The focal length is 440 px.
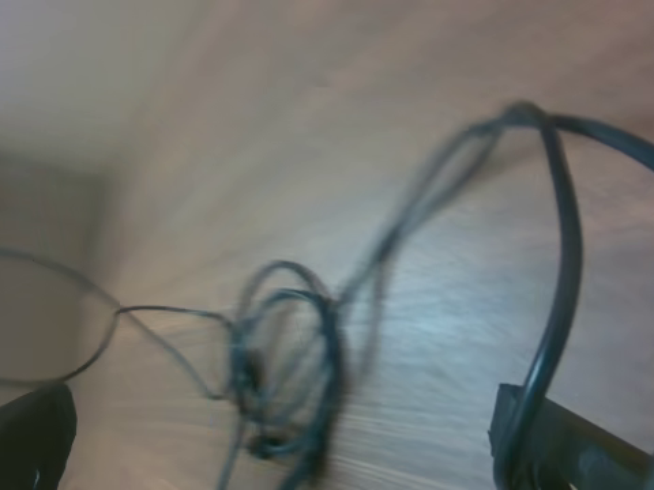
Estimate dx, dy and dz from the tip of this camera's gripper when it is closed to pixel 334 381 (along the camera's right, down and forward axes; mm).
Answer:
(12, 37, 139)

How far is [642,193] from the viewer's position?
145 mm

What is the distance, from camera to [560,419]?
0.257 ft

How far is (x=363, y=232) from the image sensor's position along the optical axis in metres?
0.239

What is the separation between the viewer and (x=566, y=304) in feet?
0.510

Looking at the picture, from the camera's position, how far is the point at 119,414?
0.514 meters

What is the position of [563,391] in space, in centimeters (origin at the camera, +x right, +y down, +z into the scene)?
(7.7, 4.8, 15.1)

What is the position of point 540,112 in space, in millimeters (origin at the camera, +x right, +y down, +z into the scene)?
(81, -51, 175)

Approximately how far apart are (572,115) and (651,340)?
0.265ft

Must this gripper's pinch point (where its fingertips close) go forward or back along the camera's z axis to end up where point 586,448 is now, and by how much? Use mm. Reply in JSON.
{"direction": "back", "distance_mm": 23}

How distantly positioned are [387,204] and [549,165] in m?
0.080

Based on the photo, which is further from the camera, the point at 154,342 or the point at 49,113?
the point at 49,113

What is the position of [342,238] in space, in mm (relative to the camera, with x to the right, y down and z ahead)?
(8, -3, 252)

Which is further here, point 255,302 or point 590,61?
point 255,302

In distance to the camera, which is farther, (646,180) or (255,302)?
(255,302)

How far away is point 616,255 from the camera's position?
14.7cm

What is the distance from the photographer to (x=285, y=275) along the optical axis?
11.38 inches

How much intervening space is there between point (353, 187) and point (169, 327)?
27.9 centimetres

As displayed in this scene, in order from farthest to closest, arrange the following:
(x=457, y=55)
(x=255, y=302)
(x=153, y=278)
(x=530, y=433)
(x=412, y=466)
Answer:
(x=153, y=278) → (x=255, y=302) → (x=457, y=55) → (x=412, y=466) → (x=530, y=433)

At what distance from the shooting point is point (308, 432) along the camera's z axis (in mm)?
240

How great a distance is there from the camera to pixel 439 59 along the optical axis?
0.219 m

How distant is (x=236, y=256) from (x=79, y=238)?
67.3cm

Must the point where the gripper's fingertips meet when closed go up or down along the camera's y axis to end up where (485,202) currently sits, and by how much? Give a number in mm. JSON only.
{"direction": "up", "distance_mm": 52}

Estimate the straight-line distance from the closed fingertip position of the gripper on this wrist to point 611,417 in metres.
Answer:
0.106

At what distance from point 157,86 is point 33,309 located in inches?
19.35

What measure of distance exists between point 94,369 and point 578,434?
72.5cm

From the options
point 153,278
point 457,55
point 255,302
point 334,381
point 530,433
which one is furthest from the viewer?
point 153,278
